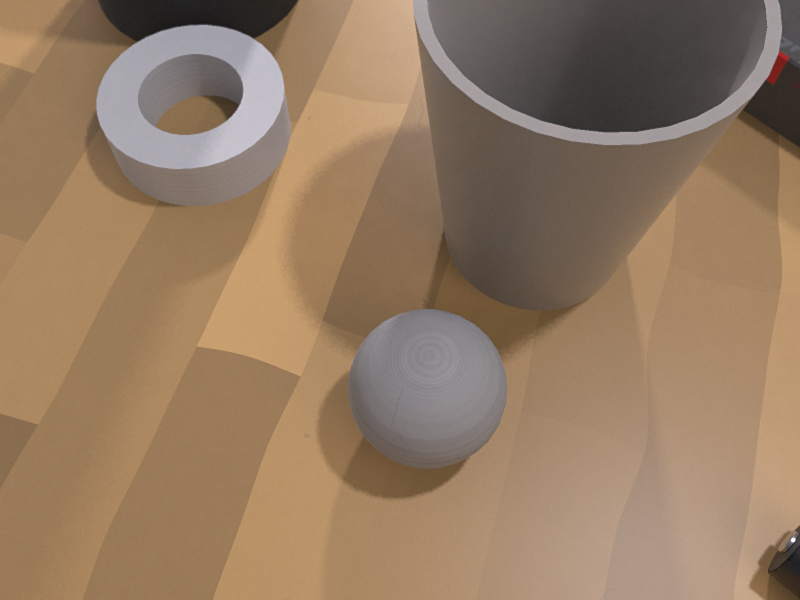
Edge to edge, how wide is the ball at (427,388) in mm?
38
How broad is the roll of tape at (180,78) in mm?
55
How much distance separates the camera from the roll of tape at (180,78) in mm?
276
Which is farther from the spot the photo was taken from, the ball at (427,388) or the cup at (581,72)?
cup
